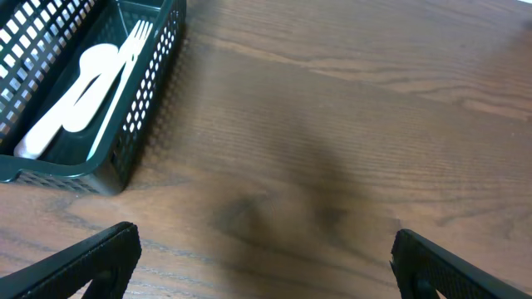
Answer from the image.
find the forward offset of the black basket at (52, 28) from the fingertips along the approach axis
No need to be exact. Reply in plain English.
About 22 centimetres along the axis.
Give the horizontal offset in the image from the fingertips to the white utensil handle at (78, 116). No need to be exact. Reply in plain English.
Best guess: 18 centimetres left.
Q: in the gripper's frame, how should the end effector translate to align with the black basket? No need to be exact. Reply in plain English.
Correction is 21 centimetres left and 7 centimetres up.
How far does the TCP still need to travel forward to reach the level of the white utensil handle at (78, 116)? No need to be exact. Reply in plain English.
About 17 centimetres along the axis.
